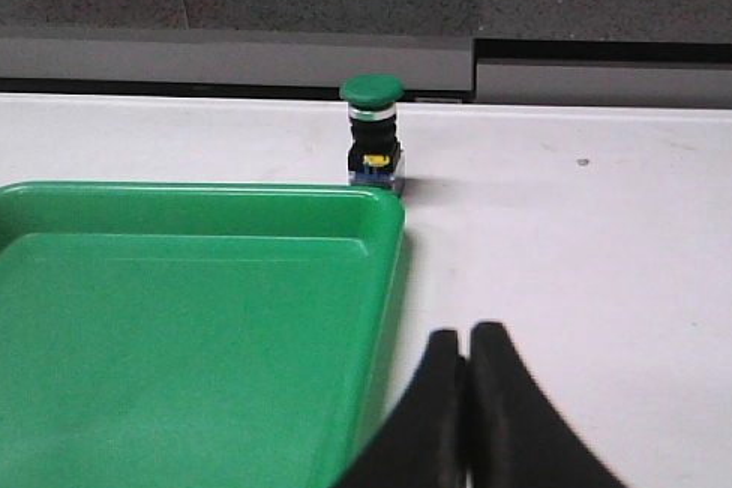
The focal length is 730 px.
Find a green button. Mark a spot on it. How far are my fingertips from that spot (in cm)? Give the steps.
Where the fingertips would meet: at (476, 382), depth ≈ 11.7 cm
Green button: at (374, 92), depth ≈ 43.5 cm
Ahead = object depth - fingertip depth = 43.5 - 11.7 = 31.8 cm
Right of the fingertips ≈ -5.9 cm
Down from the fingertips ≈ -8.5 cm
Distance = √(ahead² + right² + down²) = √(31.8² + (-5.9)² + (-8.5)²) = 33.4 cm
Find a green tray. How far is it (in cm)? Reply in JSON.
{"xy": [185, 332], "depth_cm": 37.0}
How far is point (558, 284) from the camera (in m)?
0.40
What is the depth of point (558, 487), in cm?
7.2
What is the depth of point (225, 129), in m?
0.57
